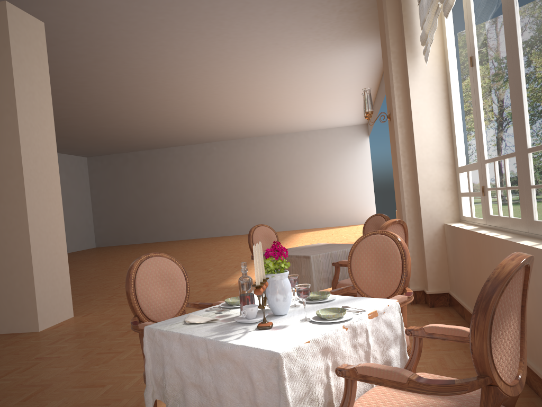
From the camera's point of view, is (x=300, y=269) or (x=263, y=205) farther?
(x=263, y=205)

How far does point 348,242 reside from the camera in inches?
463

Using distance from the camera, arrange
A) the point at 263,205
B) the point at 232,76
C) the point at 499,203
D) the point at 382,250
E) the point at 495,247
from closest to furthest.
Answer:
1. the point at 382,250
2. the point at 495,247
3. the point at 499,203
4. the point at 232,76
5. the point at 263,205

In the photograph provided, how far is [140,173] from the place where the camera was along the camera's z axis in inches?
803

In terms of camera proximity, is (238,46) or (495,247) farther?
(238,46)

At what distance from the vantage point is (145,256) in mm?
2603

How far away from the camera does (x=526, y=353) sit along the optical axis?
4.84 ft

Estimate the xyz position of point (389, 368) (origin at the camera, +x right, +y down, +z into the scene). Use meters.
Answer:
(0.35, 0.47, 1.38)

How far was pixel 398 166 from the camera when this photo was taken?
187 inches

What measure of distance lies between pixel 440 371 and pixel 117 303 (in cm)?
470

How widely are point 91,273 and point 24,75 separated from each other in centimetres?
613

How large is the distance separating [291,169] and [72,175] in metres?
9.12

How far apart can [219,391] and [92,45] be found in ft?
24.3

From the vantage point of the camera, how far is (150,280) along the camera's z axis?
2543 mm

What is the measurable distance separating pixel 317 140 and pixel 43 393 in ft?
55.2

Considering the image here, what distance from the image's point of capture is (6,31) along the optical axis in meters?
5.10

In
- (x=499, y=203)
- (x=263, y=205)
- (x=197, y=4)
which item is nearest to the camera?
(x=499, y=203)

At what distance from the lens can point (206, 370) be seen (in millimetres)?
1708

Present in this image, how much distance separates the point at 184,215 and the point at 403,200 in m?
16.2

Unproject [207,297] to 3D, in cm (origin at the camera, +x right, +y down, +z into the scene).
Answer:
(-84, 116, 623)

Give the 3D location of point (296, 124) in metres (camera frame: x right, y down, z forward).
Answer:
(0.93, -3.13, 17.30)

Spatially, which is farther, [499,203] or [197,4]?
[197,4]

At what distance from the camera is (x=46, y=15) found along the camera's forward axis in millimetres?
6397
